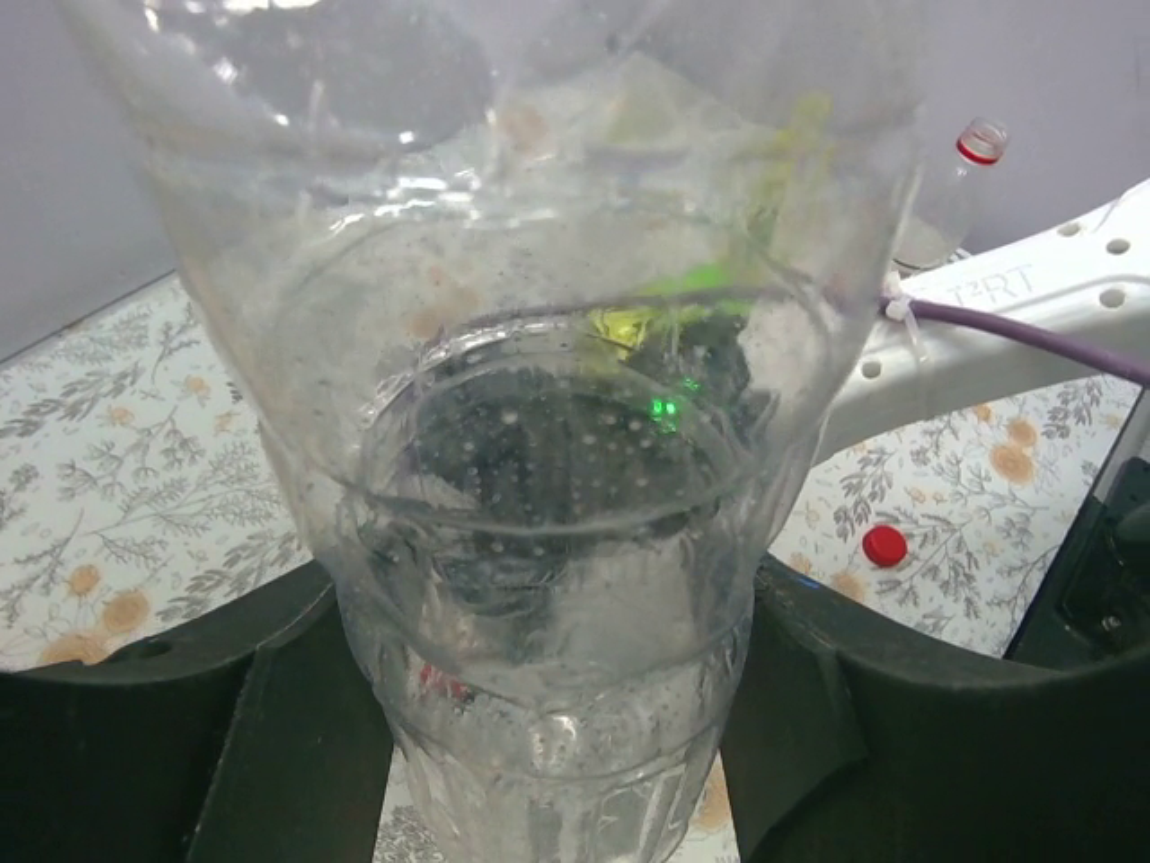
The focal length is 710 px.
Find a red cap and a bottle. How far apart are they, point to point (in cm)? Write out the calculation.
Red cap: pixel (884, 543), depth ≈ 54.8 cm
Bottle: pixel (944, 211), depth ≈ 51.5 cm
Gap across the image ≈ 25.1 cm
Depth gap = 54.8 - 51.5 = 3.3 cm
Total distance = sqrt(gap across the image^2 + depth gap^2) = sqrt(25.1^2 + 3.3^2) = 25.3 cm
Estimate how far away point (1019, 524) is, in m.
0.585
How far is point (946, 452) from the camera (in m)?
0.616
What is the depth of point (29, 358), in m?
0.556
